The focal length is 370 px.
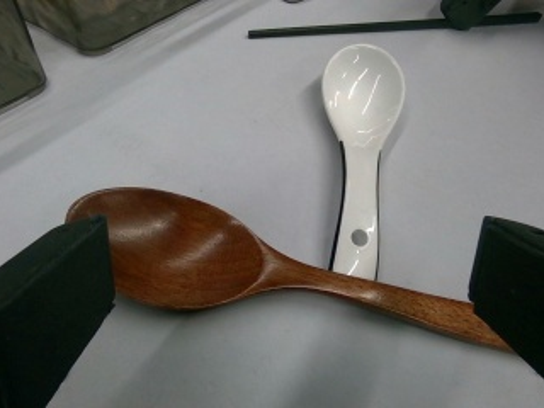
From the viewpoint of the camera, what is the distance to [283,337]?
122 millimetres

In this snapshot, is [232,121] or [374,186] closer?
[374,186]

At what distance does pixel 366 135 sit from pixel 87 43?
154mm

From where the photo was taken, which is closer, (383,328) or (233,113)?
(383,328)

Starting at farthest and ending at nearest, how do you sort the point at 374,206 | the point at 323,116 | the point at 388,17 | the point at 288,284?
the point at 388,17
the point at 323,116
the point at 374,206
the point at 288,284

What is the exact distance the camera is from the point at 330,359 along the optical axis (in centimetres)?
12.0

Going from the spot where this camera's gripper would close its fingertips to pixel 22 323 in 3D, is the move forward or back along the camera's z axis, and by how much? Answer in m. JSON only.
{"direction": "back", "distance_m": 0.059}

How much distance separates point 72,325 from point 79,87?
15.4cm

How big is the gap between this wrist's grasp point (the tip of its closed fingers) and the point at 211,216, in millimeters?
34

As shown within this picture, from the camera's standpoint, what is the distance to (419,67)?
23.6cm

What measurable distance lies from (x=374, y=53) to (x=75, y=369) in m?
0.190

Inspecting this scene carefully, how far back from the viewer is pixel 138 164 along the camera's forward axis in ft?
0.517

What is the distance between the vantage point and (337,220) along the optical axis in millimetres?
142

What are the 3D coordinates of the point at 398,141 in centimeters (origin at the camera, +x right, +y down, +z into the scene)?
(6.4, -3.2, 19.0)

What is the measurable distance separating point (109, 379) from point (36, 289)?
0.208 feet

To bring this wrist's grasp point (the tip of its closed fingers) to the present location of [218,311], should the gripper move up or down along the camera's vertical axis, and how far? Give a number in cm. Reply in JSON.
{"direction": "down", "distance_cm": 2.9}

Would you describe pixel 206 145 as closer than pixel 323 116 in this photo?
Yes

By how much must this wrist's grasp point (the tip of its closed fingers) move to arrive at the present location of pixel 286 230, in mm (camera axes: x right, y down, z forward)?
(0, 3, 34)

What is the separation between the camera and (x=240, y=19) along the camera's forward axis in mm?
243

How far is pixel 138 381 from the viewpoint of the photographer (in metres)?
0.108

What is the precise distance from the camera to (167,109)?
0.181 m

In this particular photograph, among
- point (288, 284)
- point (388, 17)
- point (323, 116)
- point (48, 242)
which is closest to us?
point (48, 242)

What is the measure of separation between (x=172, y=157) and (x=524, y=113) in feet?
0.663

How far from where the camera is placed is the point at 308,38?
23.9 centimetres

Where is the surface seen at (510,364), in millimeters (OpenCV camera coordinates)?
(81, 54, 127)

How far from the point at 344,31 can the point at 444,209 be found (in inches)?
5.83

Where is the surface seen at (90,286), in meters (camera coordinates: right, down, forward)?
(-0.036, 0.017, 0.073)
